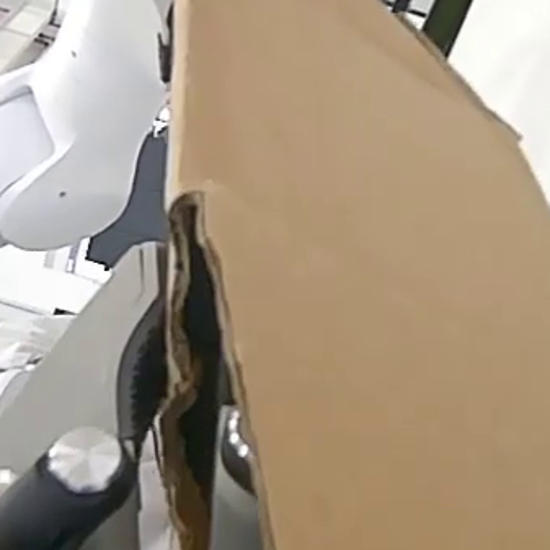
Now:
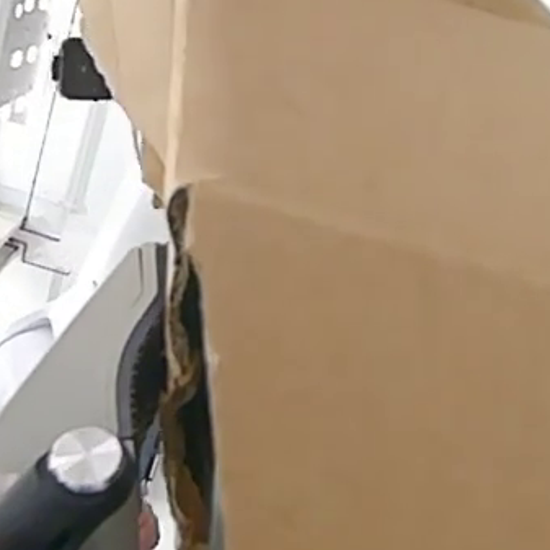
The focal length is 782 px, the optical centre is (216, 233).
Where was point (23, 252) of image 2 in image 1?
[55, 47]
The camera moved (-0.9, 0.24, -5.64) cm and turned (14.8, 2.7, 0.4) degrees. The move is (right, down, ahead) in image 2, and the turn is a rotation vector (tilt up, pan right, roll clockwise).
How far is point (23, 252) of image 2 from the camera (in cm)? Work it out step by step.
Match in image 1: (55, 47)
Lens distortion: small
With the camera's turn undone = (55, 47) rotated by (-14.8, -2.7, -0.4) degrees = (20, 253)
Parallax in x = 20 - 23 = -3 px, too small to triangulate
Depth: about 637.2 cm
